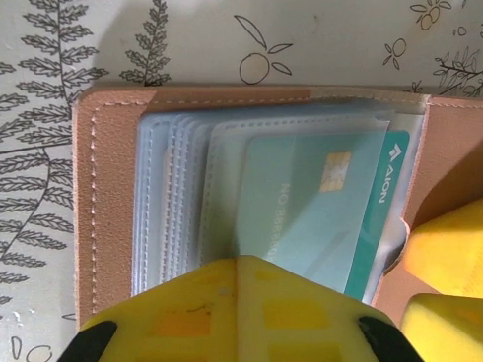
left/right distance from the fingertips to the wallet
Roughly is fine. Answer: 9 cm right
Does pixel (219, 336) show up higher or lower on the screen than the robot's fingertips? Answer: lower
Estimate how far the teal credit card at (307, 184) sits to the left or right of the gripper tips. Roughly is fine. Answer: 2 cm right
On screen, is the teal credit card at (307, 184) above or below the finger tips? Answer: above
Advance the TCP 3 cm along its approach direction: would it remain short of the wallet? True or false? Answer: true
